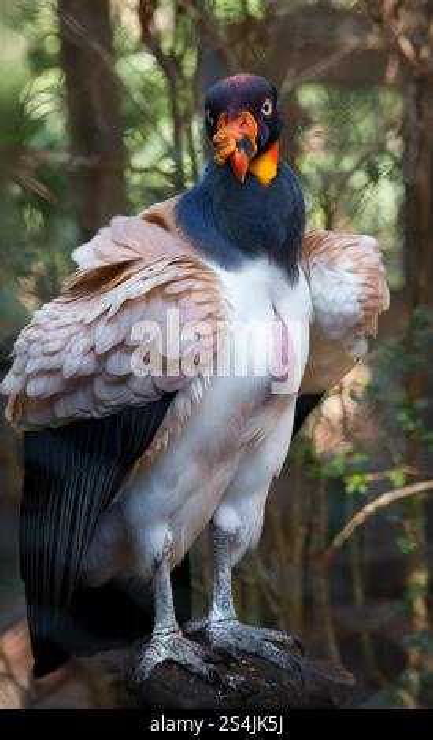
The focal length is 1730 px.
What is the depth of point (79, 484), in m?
1.924
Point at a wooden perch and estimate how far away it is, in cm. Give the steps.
Pixel: (252, 687)
Opposite edges: (120, 687), (353, 684)
Size in pixels = sqrt((353 - 120)^2 + (687 - 684)^2) = 233 px
Actual size ≈ 26.0 cm
Distance from the camera = focal length * actual size / size in pixels = 1730 * 26.0 / 233 = 193.0 cm
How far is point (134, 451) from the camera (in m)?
1.881
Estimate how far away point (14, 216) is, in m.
2.501
